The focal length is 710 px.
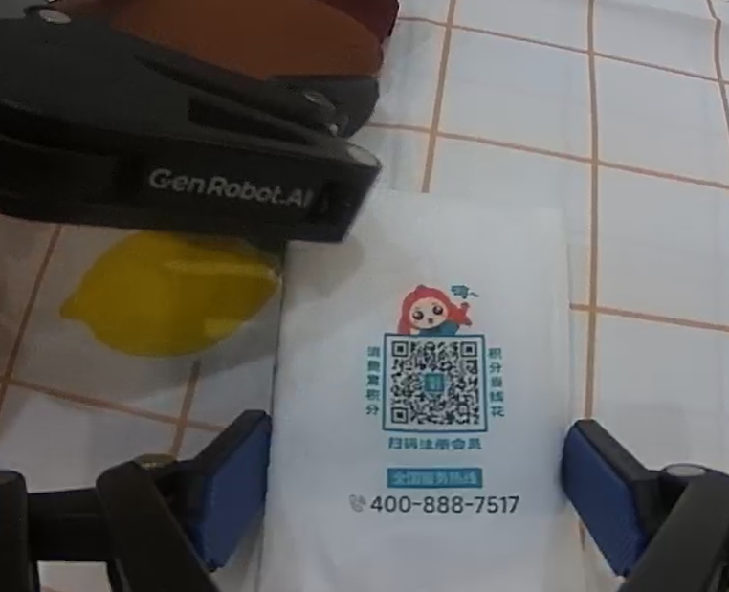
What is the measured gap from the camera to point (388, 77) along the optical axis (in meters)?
0.216

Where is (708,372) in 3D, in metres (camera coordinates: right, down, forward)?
(0.093, 0.022, 0.180)

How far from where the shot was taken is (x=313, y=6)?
0.200 meters

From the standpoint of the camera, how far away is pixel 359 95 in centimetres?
19.0

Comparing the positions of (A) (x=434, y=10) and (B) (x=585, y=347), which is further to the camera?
(A) (x=434, y=10)

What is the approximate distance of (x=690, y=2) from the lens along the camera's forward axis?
9.55 inches

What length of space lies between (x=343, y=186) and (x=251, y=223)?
0.069 feet

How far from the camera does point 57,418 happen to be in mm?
165

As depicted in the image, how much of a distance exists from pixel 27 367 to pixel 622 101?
19.5 cm

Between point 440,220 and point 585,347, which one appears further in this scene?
point 585,347

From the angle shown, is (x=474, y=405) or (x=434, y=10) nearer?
(x=474, y=405)

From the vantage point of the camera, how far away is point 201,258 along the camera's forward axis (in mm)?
184

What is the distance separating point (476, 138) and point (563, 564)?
0.125 metres

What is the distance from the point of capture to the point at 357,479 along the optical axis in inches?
5.35

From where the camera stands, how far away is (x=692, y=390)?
178 mm

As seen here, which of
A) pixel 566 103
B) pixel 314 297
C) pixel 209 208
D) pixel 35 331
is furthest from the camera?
pixel 566 103

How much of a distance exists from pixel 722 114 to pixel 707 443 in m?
0.116

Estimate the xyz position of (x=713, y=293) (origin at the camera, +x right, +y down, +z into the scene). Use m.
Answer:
(0.100, 0.000, 0.190)

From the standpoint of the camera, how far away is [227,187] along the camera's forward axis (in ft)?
0.403

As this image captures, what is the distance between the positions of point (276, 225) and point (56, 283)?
0.080m

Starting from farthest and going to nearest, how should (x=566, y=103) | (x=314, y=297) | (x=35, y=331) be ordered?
(x=566, y=103) > (x=35, y=331) > (x=314, y=297)

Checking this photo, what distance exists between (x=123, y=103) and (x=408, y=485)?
8.6cm

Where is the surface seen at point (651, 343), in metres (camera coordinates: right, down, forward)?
(0.077, 0.013, 0.183)
